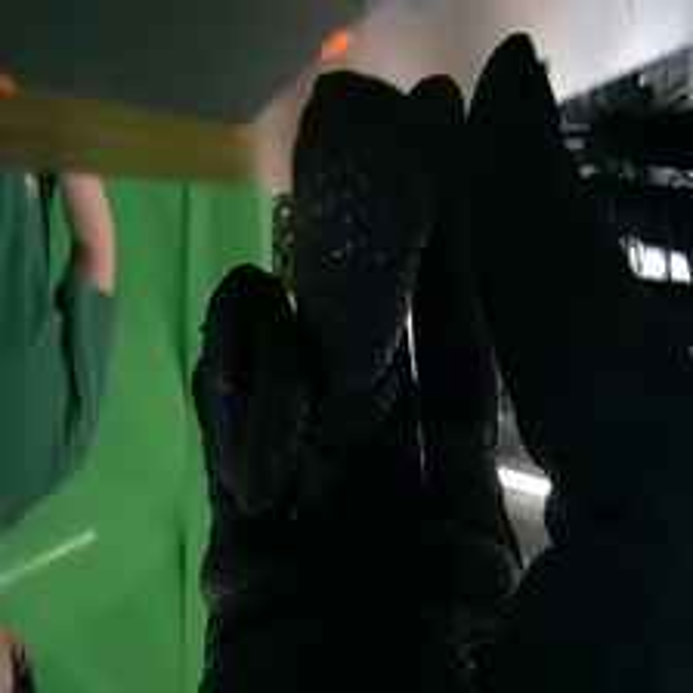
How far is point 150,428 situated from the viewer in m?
1.210

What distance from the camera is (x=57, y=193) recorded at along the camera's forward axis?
646mm

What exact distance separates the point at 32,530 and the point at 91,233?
684 mm

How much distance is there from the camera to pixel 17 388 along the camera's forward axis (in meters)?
0.563

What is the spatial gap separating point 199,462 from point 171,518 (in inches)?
5.77

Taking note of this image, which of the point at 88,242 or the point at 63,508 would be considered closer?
the point at 88,242

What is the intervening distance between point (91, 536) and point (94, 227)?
731 millimetres

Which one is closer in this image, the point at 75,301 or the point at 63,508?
the point at 75,301

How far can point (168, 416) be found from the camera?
126.0cm

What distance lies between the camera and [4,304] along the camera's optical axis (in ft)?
1.839

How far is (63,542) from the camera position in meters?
1.024

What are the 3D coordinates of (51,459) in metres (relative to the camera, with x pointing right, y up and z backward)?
(-0.521, -0.113, -0.604)

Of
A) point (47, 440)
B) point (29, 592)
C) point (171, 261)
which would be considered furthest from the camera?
point (171, 261)

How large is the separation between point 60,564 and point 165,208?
2.316 ft

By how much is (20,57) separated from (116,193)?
3.753ft

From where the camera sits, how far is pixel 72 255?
61.4 cm

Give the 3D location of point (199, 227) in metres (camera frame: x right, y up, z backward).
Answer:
(-0.572, 0.250, -1.327)

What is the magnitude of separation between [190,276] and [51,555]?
631 millimetres

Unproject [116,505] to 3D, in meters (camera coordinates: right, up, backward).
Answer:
(-0.761, -0.296, -1.128)

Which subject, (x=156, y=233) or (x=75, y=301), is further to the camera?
(x=156, y=233)

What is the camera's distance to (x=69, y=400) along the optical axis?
615mm

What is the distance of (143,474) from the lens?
3.917ft

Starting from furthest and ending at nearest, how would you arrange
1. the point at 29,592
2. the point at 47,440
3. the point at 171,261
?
1. the point at 171,261
2. the point at 29,592
3. the point at 47,440
